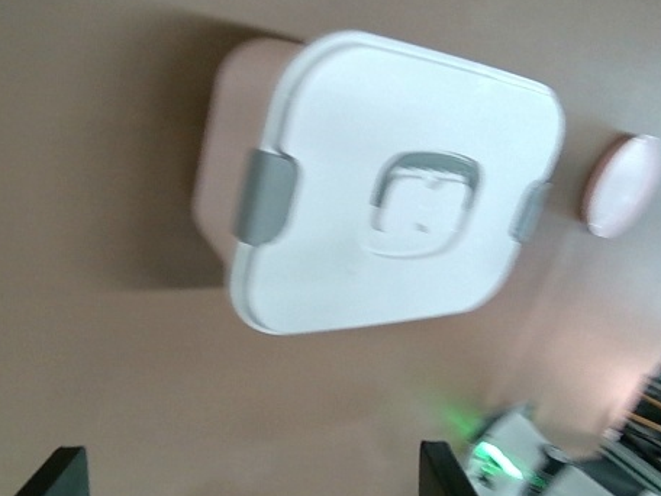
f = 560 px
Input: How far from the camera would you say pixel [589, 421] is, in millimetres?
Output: Approximately 1483 mm.
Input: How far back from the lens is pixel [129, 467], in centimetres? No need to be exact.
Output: It's about 62 cm away.
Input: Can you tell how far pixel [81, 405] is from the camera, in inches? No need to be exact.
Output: I'd say 22 in.
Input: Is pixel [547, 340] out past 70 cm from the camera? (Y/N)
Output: Y.
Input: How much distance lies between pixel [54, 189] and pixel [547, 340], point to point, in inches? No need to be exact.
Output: Just about 38 in.
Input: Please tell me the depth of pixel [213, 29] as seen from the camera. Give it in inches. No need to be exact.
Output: 18 in or so.
